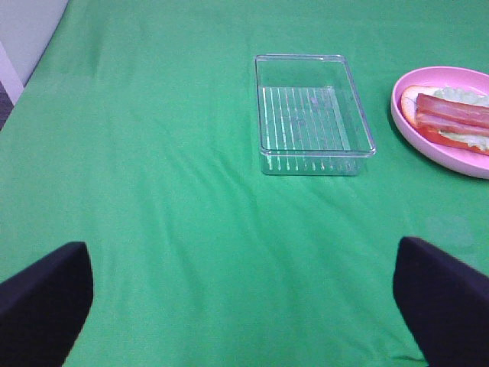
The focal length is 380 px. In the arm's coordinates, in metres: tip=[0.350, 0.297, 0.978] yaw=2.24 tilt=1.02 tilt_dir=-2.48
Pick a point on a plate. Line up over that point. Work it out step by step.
Plate: at (466, 162)
Going straight down, the gripper lands: below the picture
Gap right in the picture ≈ 0.277 m
Gap up in the picture ≈ 0.235 m
Picture right, in the arm's axes = (cos(yaw), sin(yaw)) = (cos(2.24), sin(2.24)) = (-0.620, 0.784)
Picture up, in the arm's axes = (-sin(yaw), cos(yaw)) = (-0.784, -0.620)
Move = gap right × picture right + gap up × picture up = 0.277 × (-0.620, 0.784) + 0.235 × (-0.784, -0.620) = (-0.356, 0.071) m
Target = tip + move = (0.350, 0.297) + (-0.356, 0.071) = (-0.006, 0.368) m
Length of the move = √((-0.356)² + 0.071²) = 0.363 m
Lined up before moving (within 0.02 m)? 0.363 ≥ 0.02, so no
